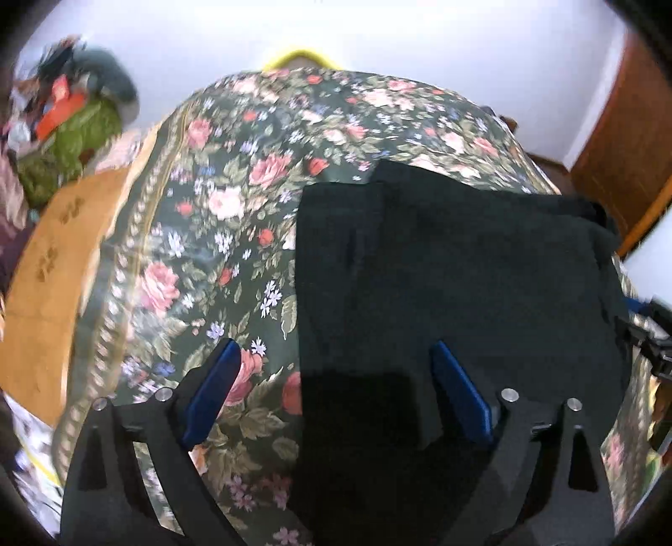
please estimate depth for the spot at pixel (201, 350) 20.6 cm.
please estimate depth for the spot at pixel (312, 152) 31.6 cm.
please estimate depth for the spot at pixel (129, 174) 32.2 cm.
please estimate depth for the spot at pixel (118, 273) 21.1 cm.
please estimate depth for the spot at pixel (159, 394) 6.4 cm.
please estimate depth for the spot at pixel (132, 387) 17.2 cm.
